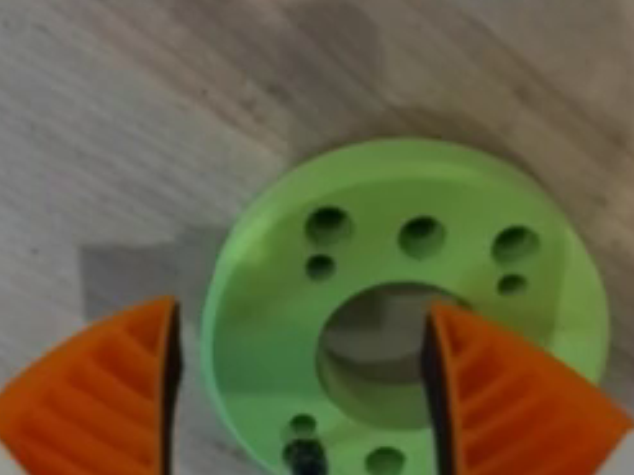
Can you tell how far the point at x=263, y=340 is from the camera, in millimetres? 205 mm
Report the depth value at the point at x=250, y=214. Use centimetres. 20.7 cm
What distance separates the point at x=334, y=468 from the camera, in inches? 8.7 in
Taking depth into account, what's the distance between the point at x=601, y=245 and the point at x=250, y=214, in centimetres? 8.0 cm
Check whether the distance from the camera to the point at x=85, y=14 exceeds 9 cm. yes
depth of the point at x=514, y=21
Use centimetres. 19.7 cm
